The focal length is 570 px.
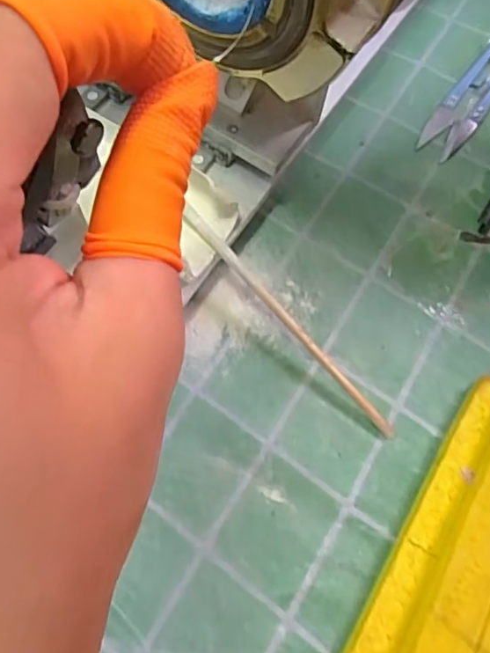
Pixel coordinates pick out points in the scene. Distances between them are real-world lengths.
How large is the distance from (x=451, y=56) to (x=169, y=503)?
30.1cm

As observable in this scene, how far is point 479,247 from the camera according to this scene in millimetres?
306

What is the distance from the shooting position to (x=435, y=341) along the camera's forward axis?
0.949 ft

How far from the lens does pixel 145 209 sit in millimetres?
116

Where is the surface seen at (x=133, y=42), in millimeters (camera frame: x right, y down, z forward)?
(-22, -57, 103)

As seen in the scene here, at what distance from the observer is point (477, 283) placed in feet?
0.987

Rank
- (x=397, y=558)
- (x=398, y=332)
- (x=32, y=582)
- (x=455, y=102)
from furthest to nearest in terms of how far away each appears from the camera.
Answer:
(x=455, y=102), (x=398, y=332), (x=397, y=558), (x=32, y=582)

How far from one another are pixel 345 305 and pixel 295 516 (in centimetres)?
9.5

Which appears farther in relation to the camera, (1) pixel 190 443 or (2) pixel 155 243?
(1) pixel 190 443

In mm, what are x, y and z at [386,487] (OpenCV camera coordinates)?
(57, 61, 269)

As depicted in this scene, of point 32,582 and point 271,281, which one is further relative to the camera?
point 271,281

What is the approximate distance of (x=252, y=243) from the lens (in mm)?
299

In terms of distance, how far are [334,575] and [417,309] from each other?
120mm

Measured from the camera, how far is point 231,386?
27.7cm

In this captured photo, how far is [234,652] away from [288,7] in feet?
0.764

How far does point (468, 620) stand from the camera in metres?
0.234

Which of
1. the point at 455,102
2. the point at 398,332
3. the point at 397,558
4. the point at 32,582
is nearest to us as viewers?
the point at 32,582

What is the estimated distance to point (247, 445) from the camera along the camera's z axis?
268 mm

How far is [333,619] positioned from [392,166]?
0.698 ft

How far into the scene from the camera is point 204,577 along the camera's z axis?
255 millimetres

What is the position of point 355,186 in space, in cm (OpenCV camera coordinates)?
(6.0, -8.0, 31.4)

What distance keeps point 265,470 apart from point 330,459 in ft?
0.093

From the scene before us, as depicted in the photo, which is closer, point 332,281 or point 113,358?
point 113,358
